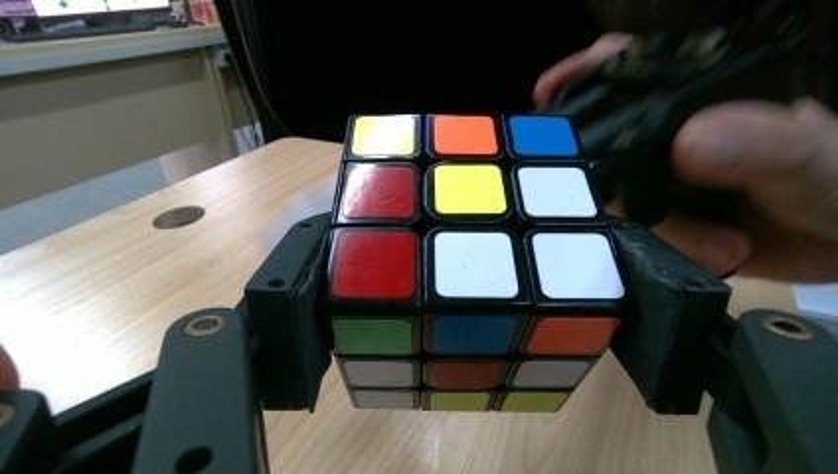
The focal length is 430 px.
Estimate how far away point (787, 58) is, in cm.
13.0
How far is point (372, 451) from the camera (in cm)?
20.7
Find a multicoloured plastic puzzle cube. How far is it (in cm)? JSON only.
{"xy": [475, 297], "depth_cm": 7.8}
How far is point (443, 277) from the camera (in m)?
0.081
